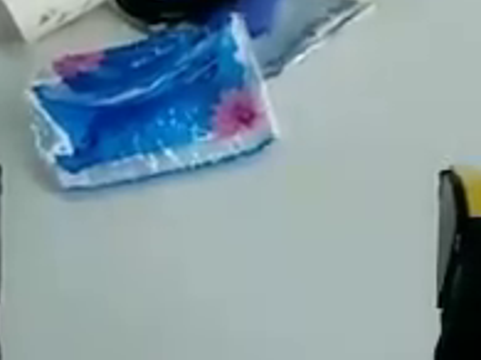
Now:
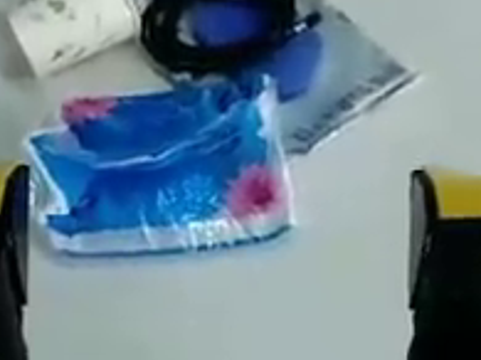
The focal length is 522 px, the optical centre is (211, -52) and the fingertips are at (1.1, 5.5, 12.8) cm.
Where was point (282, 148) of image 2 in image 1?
[258, 70]
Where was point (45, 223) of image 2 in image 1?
[53, 162]
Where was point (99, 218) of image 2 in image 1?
[100, 152]
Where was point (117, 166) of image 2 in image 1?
[112, 102]
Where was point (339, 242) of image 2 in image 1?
[319, 151]
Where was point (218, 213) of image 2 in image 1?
[206, 135]
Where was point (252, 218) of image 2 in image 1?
[239, 135]
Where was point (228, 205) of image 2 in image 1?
[215, 127]
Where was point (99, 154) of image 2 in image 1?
[95, 94]
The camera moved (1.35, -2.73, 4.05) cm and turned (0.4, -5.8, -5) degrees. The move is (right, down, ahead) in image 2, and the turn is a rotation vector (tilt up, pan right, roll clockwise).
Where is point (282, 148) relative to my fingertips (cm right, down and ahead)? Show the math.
Same point in image 1: (258, 70)
Lens distortion: too large to triangulate
Estimated depth: about 28.1 cm
Right of the camera: about 4.0 cm
Down from the camera: about 11.5 cm
Offset = (right, down, depth) - fingertips = (4.0, 11.5, 28.1) - (1.1, 5.5, 12.8) = (2.9, 6.0, 15.3) cm
If I closed now, would that point be between the fingertips? no
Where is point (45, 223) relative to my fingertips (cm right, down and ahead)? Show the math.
Same point in image 1: (53, 162)
Lens distortion: too large to triangulate
Estimated depth: about 23.3 cm
Right of the camera: about -8.6 cm
Down from the camera: about 14.2 cm
Offset = (right, down, depth) - fingertips = (-8.6, 14.2, 23.3) - (1.1, 5.5, 12.8) = (-9.7, 8.7, 10.5) cm
If I closed now, would that point be between the fingertips? no
